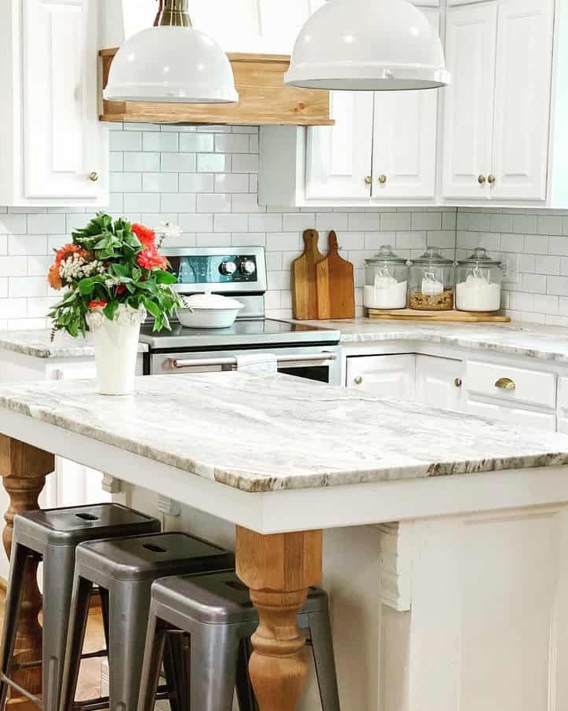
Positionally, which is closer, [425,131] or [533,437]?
[533,437]

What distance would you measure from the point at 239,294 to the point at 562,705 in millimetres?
3281

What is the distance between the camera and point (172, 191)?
6.12m

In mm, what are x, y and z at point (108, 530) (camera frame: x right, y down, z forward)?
(-479, 478, 3829)

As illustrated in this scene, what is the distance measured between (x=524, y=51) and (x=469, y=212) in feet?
3.65

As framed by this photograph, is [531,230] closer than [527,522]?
No

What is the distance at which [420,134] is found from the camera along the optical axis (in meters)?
6.26

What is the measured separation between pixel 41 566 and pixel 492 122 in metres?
2.64

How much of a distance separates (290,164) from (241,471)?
336 centimetres

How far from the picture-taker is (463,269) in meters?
6.60

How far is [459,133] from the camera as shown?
20.4 feet

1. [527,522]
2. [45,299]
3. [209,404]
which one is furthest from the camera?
[45,299]

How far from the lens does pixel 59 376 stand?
518cm

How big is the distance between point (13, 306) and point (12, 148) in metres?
0.71

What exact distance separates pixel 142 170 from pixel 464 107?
1433 mm

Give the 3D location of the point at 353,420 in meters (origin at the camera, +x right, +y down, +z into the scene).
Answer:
(0.18, 0.17, 3.57)

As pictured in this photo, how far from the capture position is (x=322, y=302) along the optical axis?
6.45 metres

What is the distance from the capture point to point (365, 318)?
6.54 metres

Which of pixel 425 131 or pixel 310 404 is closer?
pixel 310 404

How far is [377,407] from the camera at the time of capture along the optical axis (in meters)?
3.80

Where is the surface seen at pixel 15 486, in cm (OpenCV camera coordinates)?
(-79, 38, 410)

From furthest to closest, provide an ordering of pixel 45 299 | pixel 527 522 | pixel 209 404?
pixel 45 299 → pixel 209 404 → pixel 527 522

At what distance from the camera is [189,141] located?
20.1 ft
